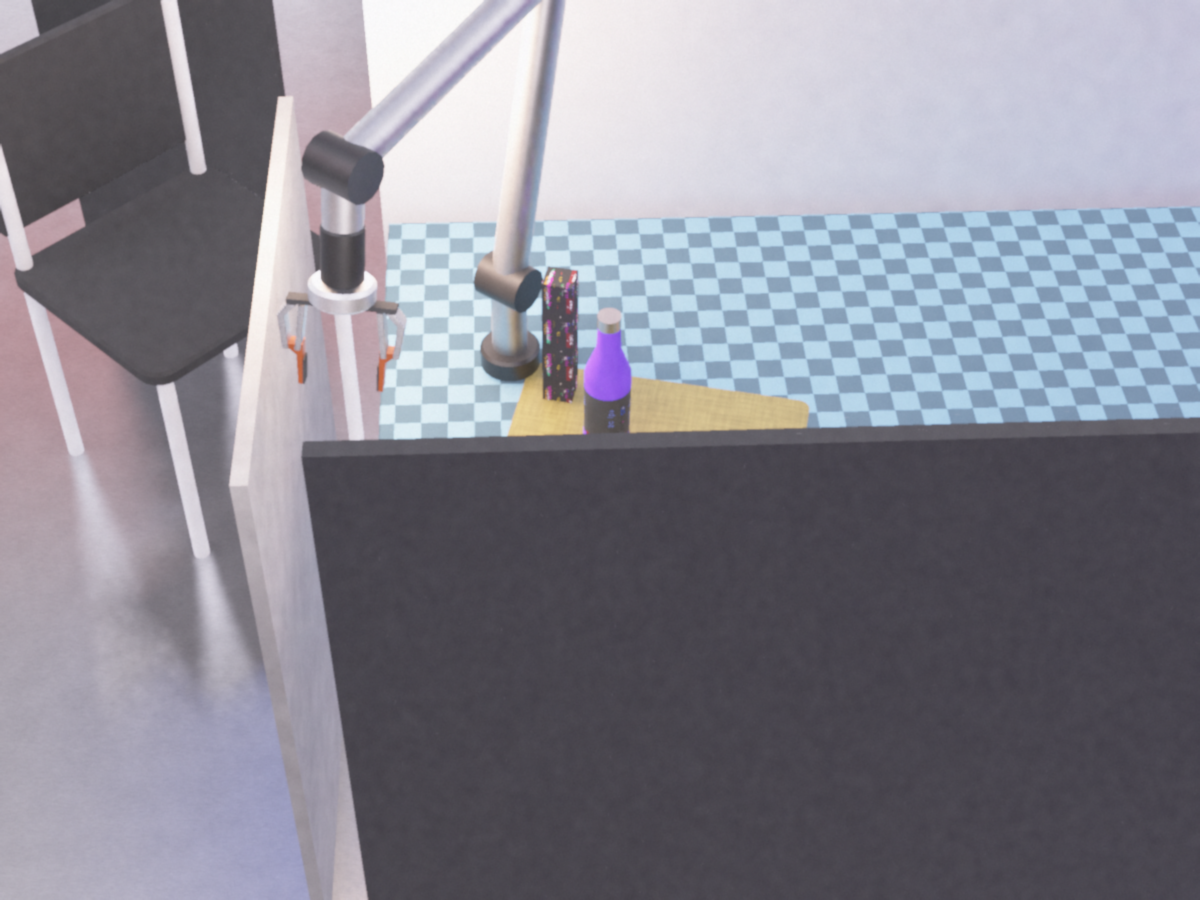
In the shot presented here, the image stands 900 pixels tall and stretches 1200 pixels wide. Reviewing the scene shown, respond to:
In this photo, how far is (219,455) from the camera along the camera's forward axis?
11.153ft

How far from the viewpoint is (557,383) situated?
237.8 centimetres

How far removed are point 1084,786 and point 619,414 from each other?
2.371ft

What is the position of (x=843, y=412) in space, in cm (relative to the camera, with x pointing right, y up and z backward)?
(33.0, 5.1, -239.7)

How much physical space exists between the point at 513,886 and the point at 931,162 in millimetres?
1260

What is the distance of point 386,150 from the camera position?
1.978m

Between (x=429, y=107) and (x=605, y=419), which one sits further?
(x=605, y=419)

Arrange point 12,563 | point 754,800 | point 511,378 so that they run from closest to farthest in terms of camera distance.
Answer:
point 754,800 < point 511,378 < point 12,563

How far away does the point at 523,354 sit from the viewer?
2.415 m

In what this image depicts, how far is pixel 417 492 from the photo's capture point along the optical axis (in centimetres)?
161.0

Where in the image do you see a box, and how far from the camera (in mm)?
[560, 334], 2314 mm

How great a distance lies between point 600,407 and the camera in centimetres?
225.0

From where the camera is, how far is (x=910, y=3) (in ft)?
8.102

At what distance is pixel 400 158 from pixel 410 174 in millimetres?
32

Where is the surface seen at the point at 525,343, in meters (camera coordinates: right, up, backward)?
(-0.102, 0.145, -2.414)

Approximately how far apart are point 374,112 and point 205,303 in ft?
3.690

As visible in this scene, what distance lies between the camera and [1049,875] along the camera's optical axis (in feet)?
7.070

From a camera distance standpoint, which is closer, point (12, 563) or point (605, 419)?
point (605, 419)
